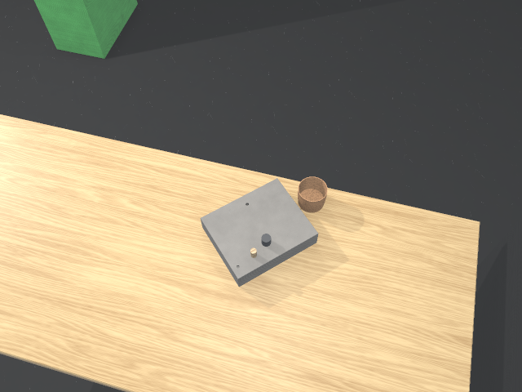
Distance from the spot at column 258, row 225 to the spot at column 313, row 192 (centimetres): 15.8
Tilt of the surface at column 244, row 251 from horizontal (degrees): 0
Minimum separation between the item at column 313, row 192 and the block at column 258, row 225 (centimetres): 1.5
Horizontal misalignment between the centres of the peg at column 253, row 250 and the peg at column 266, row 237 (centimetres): 3.7
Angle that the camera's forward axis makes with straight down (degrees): 31
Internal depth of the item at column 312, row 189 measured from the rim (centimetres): 4.3
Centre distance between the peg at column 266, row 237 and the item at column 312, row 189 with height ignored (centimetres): 15.3
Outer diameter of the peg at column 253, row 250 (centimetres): 1.2
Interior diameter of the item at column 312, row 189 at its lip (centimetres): 5.9
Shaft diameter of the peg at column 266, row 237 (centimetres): 1.9
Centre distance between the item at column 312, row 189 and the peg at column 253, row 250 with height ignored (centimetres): 18.9
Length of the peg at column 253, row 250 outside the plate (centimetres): 2.0
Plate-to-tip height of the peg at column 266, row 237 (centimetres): 1.9
